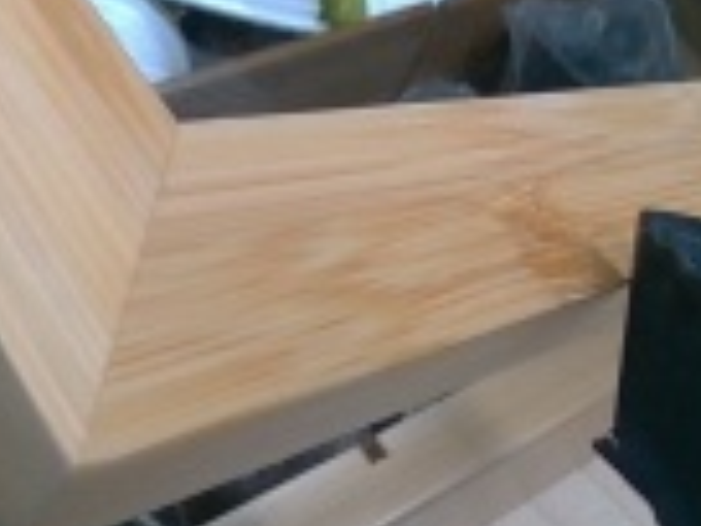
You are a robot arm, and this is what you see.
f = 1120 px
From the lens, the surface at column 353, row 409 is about 8.9 centimeters away.
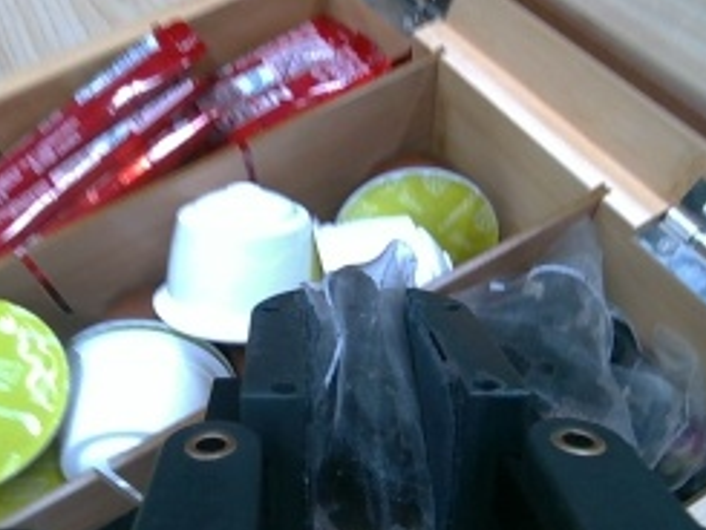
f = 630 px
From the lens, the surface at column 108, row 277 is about 18.5 centimeters away.
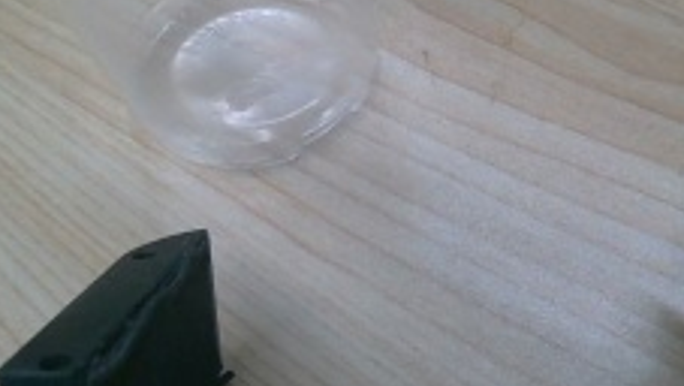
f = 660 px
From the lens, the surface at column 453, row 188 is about 11.7 centimeters away.
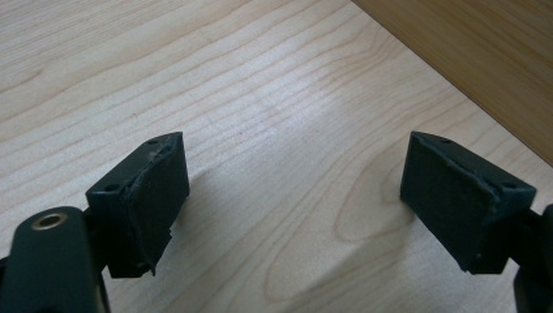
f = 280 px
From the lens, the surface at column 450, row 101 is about 11.7 centimeters away.
